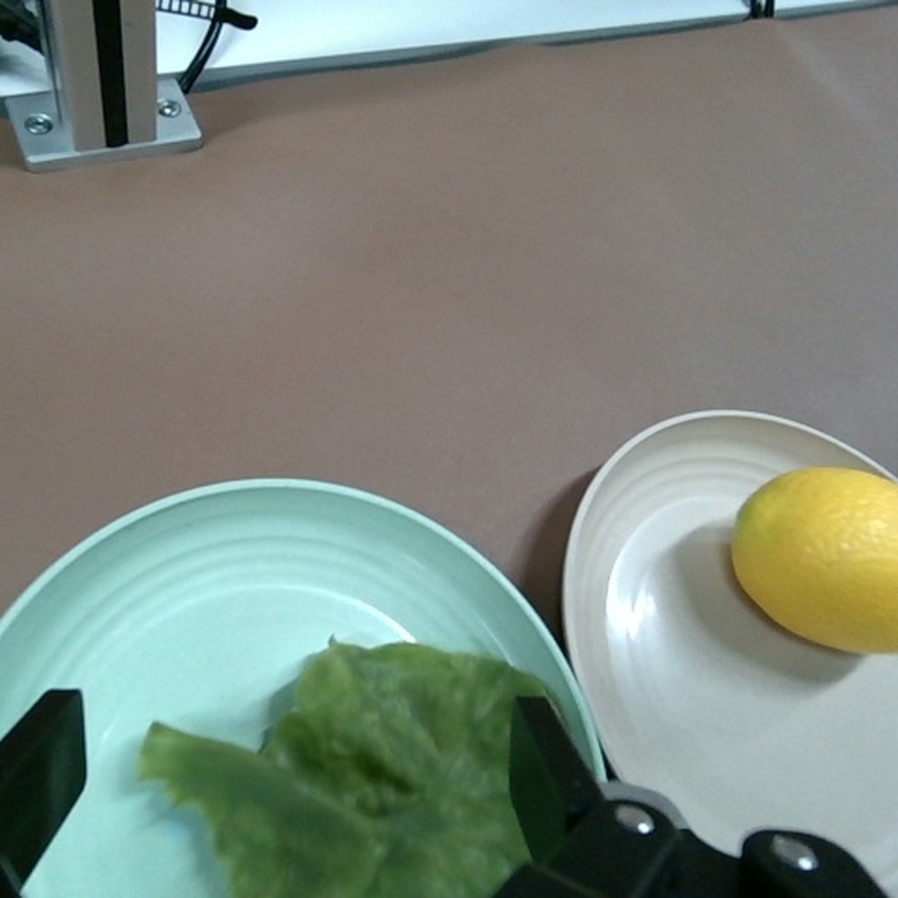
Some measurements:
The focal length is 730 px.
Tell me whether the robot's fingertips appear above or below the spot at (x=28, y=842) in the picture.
Above
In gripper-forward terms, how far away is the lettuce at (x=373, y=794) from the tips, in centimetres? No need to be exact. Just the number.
5
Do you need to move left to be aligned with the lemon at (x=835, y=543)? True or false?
False
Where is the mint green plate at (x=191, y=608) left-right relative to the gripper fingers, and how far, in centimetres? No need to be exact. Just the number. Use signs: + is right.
-4
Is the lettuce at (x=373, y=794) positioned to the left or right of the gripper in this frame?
right
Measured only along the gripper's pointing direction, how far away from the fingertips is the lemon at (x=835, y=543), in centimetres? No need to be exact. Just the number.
8
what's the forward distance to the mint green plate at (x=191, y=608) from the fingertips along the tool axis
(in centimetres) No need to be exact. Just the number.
8
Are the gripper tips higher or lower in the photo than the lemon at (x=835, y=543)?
Lower
